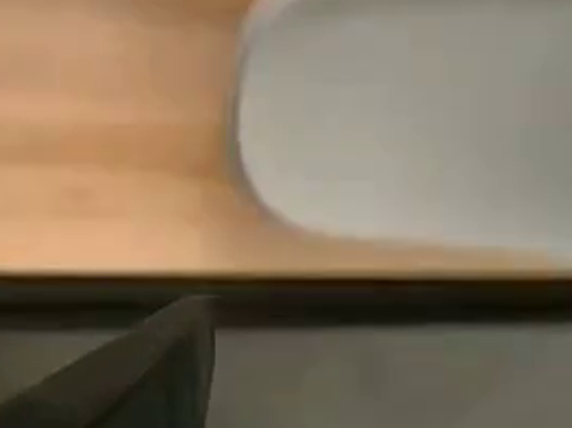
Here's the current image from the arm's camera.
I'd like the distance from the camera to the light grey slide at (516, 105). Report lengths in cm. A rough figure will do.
22 centimetres
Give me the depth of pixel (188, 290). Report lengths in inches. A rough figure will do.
10 inches
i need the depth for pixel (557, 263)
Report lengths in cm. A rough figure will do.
24 centimetres
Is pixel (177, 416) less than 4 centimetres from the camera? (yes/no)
no
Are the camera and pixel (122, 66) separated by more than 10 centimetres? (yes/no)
yes
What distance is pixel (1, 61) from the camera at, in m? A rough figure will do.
0.21 metres
